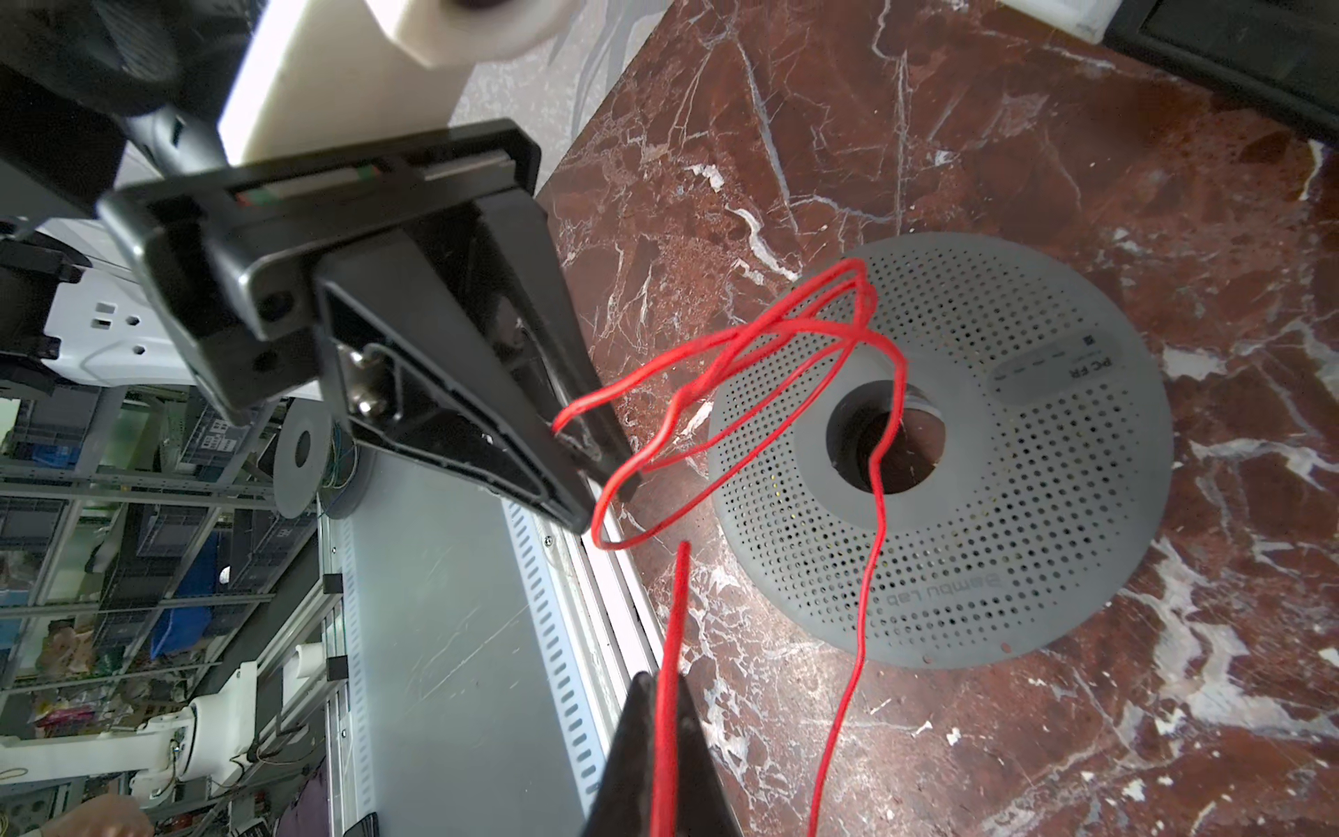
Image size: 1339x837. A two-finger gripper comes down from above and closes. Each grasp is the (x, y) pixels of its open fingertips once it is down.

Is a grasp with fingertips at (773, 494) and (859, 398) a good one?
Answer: No

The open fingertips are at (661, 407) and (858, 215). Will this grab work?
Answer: No

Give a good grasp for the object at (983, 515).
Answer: [[660, 510], [832, 299]]

